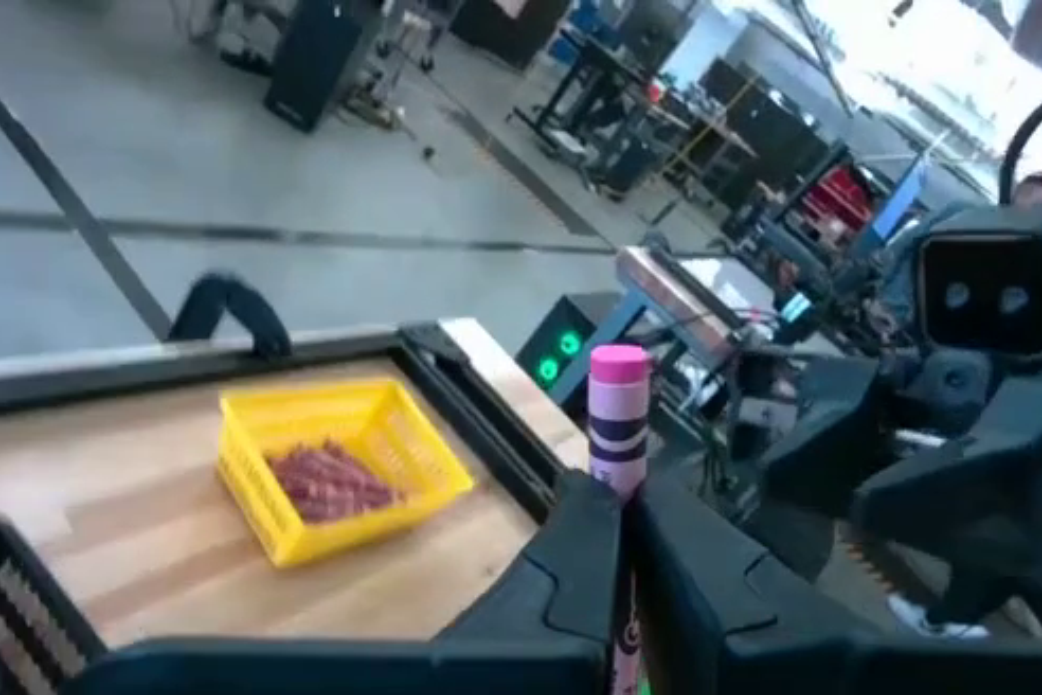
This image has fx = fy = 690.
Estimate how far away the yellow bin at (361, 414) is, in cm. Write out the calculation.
True span ≈ 15.0 cm
Edge pixels: (232, 489), (429, 424)
Apparent span = sqrt((429 - 232)^2 + (489 - 424)^2) = 207 px
Depth = focal length * true span / apparent span = 690 * 15.0 / 207 = 50.0 cm
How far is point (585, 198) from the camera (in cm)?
532.4
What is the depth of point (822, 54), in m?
4.652
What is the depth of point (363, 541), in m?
0.470
